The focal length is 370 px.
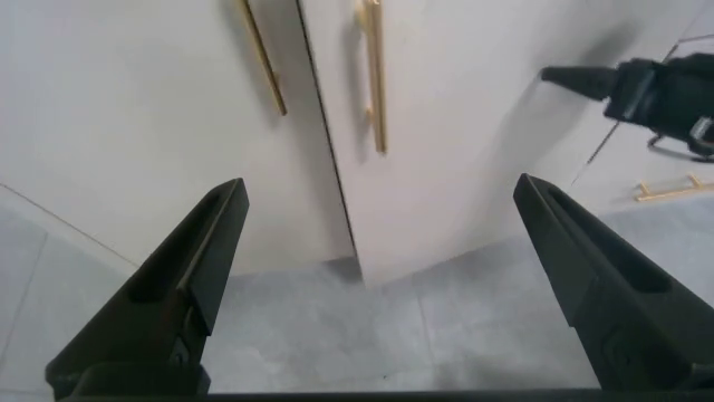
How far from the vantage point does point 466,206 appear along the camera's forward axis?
0.614 m

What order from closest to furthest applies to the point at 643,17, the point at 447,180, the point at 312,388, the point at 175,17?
the point at 175,17
the point at 643,17
the point at 447,180
the point at 312,388

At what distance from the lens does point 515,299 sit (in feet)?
2.581

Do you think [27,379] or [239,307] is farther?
[239,307]

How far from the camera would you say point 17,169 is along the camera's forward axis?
40.8cm

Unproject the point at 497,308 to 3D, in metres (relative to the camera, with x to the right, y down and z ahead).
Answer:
(0.314, 0.222, 0.782)

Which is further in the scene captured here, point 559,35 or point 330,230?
point 330,230

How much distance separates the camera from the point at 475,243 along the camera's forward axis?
2.480 ft

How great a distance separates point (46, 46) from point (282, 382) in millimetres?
682

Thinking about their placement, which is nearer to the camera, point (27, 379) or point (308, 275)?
point (27, 379)

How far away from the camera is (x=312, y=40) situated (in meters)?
0.313

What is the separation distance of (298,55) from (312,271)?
0.617 meters

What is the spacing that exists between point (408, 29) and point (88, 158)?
0.376 m

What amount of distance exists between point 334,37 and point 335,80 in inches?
1.81

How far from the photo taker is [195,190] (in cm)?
47.9

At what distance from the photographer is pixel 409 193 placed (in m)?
0.555

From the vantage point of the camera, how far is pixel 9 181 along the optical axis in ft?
1.394

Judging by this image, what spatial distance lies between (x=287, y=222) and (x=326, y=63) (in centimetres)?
31.0

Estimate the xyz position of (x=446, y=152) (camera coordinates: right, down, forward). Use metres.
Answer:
(0.124, -0.072, 0.479)

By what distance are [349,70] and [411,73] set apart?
0.063 meters

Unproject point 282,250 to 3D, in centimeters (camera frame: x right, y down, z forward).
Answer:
(-13.2, 8.2, 67.4)

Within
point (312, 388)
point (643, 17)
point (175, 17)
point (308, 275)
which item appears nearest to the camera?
point (175, 17)

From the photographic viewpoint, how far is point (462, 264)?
0.839m
